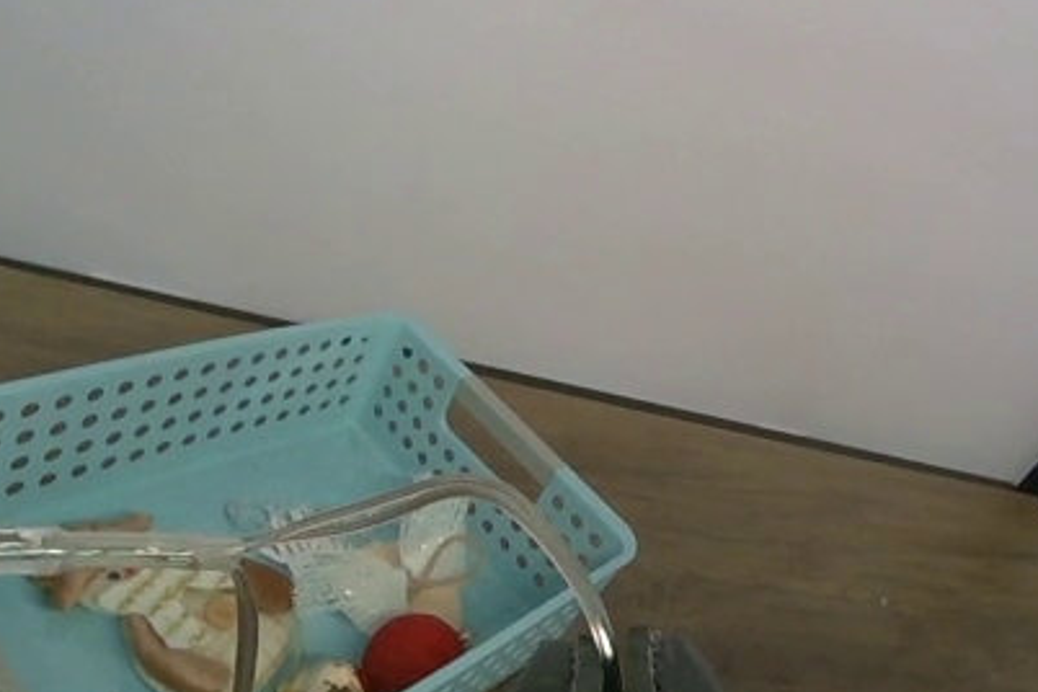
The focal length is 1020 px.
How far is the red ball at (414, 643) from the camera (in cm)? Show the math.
True size ~ 4.4 cm
Edges: (361, 676), (448, 624)
Size in pixels = sqrt((448 - 361)**2 + (676 - 624)**2) = 101 px
Depth = focal length * true size / size in pixels = 1020 * 4.4 / 101 = 44.4 cm
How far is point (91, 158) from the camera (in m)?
0.61
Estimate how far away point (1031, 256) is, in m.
0.86
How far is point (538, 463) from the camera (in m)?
0.55
